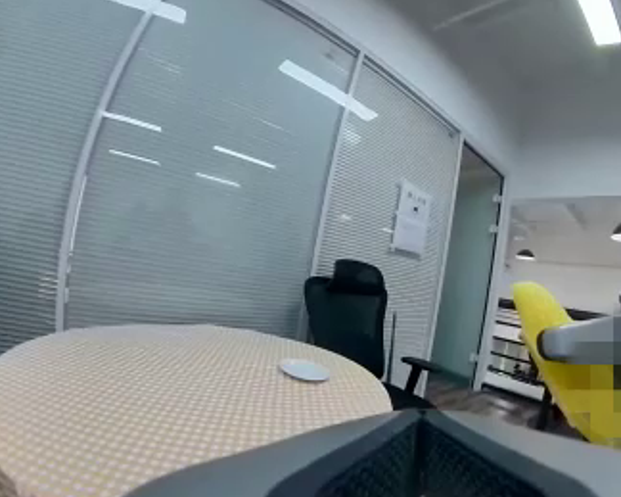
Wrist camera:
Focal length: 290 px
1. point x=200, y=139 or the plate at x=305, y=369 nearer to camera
the plate at x=305, y=369
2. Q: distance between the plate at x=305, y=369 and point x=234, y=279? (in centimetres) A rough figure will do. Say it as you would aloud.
sixty-seven centimetres
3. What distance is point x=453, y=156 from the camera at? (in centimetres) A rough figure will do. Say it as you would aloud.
two hundred five centimetres
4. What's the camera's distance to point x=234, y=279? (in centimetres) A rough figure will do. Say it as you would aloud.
one hundred thirty-six centimetres
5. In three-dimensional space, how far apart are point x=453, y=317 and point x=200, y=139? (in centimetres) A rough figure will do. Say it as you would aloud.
two hundred fifty-two centimetres
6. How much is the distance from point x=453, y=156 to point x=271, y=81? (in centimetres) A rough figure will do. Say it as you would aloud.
one hundred forty-seven centimetres
